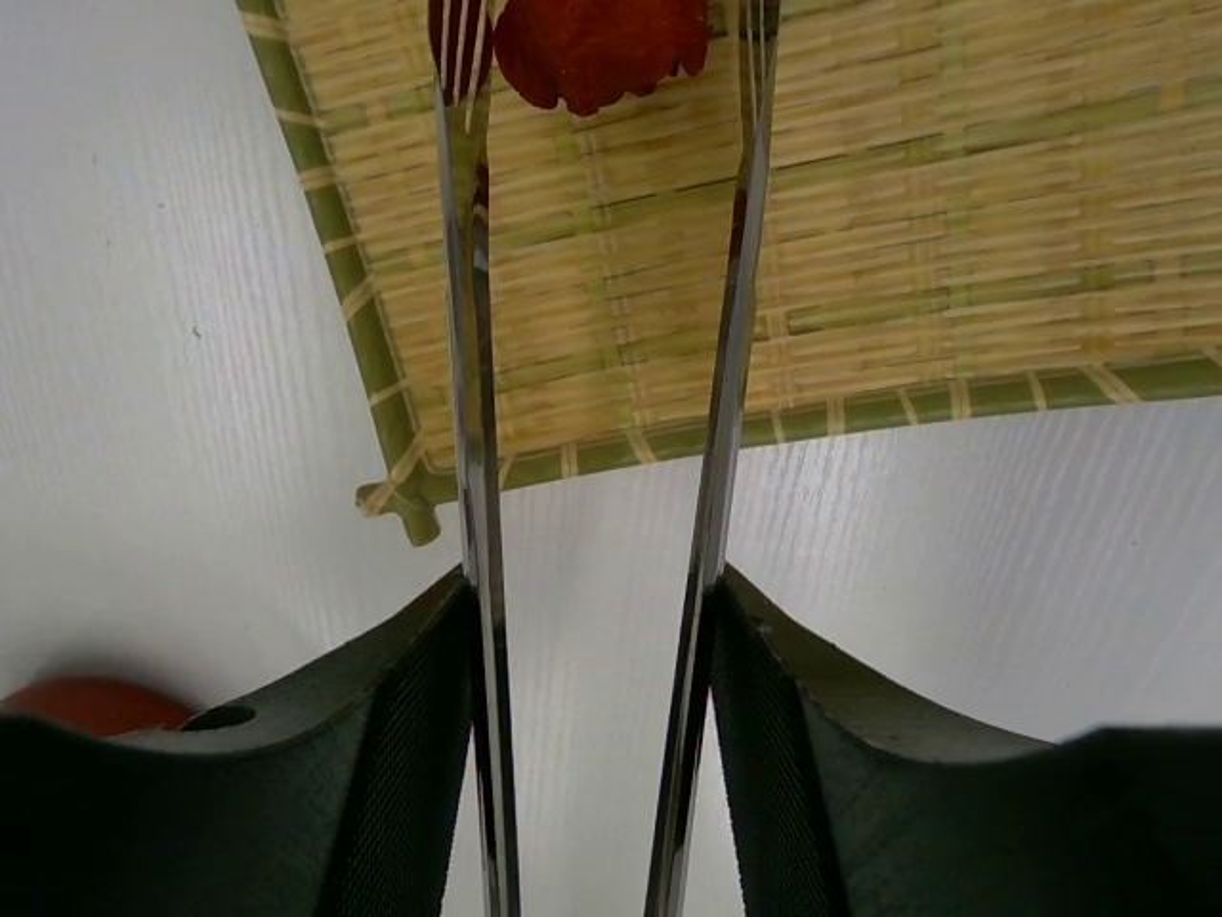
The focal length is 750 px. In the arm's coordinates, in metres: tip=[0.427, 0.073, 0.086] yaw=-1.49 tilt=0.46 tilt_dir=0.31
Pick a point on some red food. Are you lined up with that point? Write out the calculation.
Red food: pixel (596, 48)
Spot straight below the gripper: (616, 459)
Offset right in the image ≈ -0.004 m
Offset up in the image ≈ 0.094 m
Image right, in the arm's axes = (cos(yaw), sin(yaw)) = (cos(-1.49), sin(-1.49)) = (0.081, -0.997)
Image up, in the arm's axes = (-sin(yaw), cos(yaw)) = (0.997, 0.081)
Move = offset right * image right + offset up * image up = -0.004 * (0.081, -0.997) + 0.094 * (0.997, 0.081) = (0.093, 0.012) m
Target = tip + move = (0.427, 0.073) + (0.093, 0.012) = (0.520, 0.085) m
Length of the move = sqrt(0.093^2 + 0.012^2) = 0.094 m
Lined up (within 0.02 m)? 0.094 >= 0.02, so no
